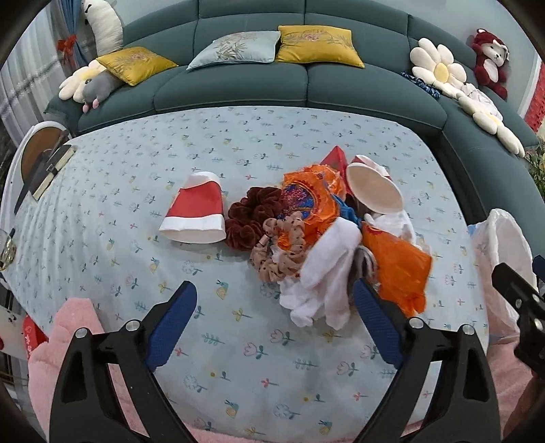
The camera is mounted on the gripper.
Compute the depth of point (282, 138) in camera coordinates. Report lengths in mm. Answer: 365mm
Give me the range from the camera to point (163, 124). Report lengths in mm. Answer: 421mm
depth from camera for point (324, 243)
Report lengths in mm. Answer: 165mm
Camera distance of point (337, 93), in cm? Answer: 69.5cm
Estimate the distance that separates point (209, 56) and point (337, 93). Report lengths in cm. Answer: 62.4cm
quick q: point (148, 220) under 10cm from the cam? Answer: No
